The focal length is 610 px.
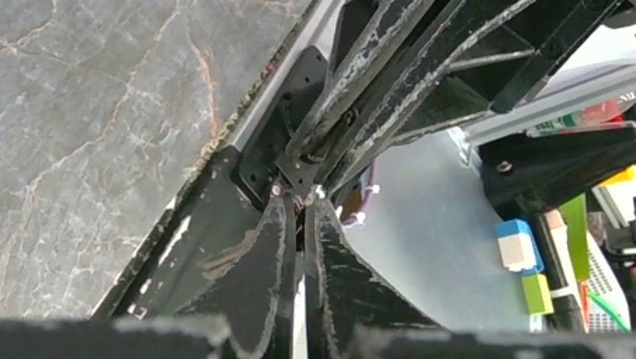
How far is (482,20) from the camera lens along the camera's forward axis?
129 millimetres

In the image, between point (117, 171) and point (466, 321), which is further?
point (466, 321)

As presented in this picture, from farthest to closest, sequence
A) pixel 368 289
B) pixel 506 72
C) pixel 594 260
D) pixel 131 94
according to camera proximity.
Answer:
pixel 594 260 > pixel 131 94 > pixel 506 72 > pixel 368 289

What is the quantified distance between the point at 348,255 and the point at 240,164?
1.188 ft

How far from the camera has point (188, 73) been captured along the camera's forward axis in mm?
458

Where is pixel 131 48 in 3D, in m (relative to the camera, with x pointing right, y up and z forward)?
(-0.131, 0.092, 0.418)

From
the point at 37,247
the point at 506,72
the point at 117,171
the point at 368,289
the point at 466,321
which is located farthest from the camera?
the point at 466,321

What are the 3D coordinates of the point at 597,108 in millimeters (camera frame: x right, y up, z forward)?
(400, 102, 869)

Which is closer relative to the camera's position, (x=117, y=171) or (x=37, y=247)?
(x=37, y=247)

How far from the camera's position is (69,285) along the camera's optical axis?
1.103 feet

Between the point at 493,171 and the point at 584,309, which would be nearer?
the point at 493,171

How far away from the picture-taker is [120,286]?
0.36 metres

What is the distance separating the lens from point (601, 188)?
1261 millimetres

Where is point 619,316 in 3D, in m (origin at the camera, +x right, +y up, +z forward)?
(0.591, -0.267, 1.216)

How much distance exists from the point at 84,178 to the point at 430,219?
42.4 centimetres

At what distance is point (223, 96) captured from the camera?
482 millimetres

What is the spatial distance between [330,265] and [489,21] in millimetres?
66

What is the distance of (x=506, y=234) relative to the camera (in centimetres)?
82.4

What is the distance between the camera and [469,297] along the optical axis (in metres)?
0.71

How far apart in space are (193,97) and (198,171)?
58mm

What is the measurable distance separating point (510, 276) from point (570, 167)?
16.5 cm

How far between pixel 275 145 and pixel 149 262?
0.523 feet

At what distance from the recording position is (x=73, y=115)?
36.7 centimetres
